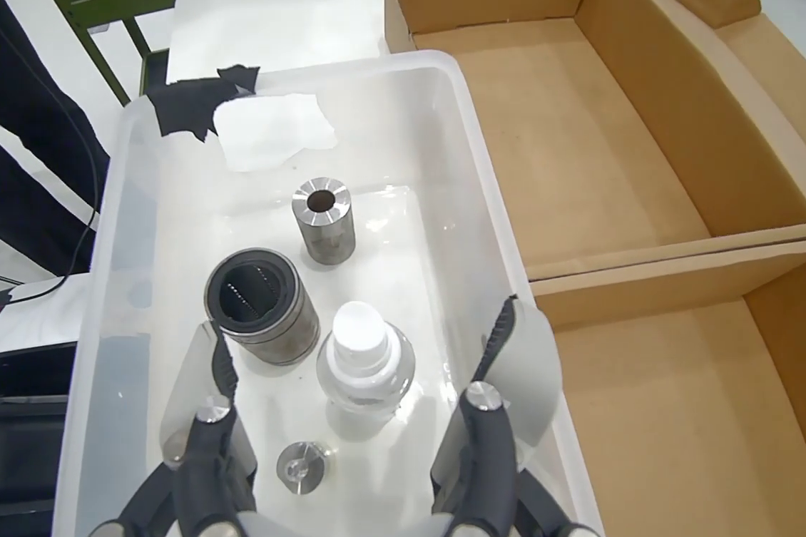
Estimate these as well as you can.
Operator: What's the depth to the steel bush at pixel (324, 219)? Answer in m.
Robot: 0.212 m.
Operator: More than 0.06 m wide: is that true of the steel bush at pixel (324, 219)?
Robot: No.
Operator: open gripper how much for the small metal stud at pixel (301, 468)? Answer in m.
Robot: 0.024 m.
